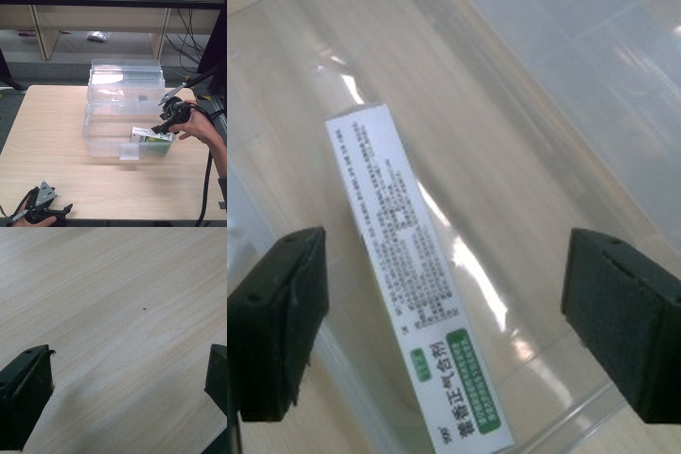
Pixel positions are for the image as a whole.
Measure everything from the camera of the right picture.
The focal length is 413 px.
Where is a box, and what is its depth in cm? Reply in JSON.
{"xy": [414, 275], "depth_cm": 15.2}
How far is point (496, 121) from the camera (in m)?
0.277
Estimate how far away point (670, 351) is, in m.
0.069
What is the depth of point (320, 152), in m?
0.269
